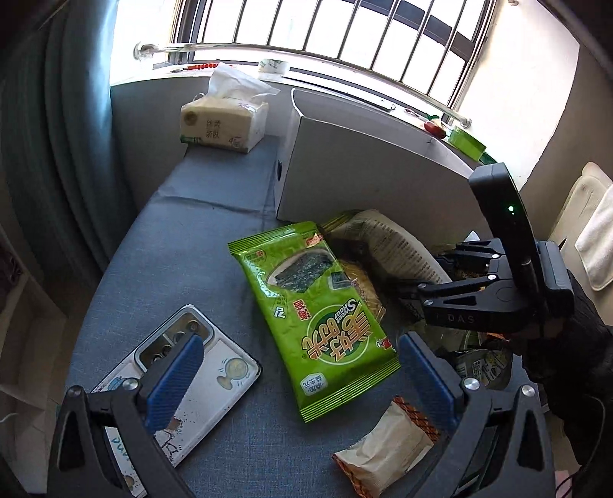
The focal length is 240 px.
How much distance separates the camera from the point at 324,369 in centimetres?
14.0

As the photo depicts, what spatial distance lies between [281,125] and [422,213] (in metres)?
0.327

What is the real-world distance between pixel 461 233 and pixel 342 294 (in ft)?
0.815

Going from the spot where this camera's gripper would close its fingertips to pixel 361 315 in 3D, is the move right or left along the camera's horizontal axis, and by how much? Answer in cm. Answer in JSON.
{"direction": "right", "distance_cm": 4.2}

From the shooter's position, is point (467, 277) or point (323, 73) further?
point (323, 73)

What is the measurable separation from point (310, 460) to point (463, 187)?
1.030 feet

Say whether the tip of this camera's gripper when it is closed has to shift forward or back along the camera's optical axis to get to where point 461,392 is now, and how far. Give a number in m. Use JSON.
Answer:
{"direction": "back", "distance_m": 0.072}

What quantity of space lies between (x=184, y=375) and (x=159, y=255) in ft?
0.484

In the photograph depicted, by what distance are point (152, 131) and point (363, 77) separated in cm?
81.3

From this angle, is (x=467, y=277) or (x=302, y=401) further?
(x=467, y=277)

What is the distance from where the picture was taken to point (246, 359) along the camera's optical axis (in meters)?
0.148

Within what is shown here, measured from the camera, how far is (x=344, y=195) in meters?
0.237

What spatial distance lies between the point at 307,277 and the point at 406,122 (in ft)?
1.490

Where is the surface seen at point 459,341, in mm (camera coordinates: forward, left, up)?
(168, -141, -68)

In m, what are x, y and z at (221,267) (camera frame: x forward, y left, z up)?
(0.202, 0.072, -0.001)

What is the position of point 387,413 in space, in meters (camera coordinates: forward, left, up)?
(0.143, -0.064, -0.110)

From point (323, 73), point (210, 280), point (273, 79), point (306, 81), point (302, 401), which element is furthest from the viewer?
point (323, 73)

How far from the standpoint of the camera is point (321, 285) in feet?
0.566

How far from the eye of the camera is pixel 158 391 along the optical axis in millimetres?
62

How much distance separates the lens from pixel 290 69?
70.6cm

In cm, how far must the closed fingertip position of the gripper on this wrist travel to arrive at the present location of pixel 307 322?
2.7

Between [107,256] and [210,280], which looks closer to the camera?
[210,280]

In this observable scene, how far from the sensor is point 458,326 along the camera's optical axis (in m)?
0.137

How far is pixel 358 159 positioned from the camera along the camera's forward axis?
0.205m

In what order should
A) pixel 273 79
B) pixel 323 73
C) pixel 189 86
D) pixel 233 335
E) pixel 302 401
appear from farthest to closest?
pixel 323 73 > pixel 273 79 > pixel 189 86 > pixel 233 335 > pixel 302 401

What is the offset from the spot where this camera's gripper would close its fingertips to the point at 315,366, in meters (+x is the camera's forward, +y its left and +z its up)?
(0.010, -0.008, -0.030)

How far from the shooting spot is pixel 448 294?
0.533 feet
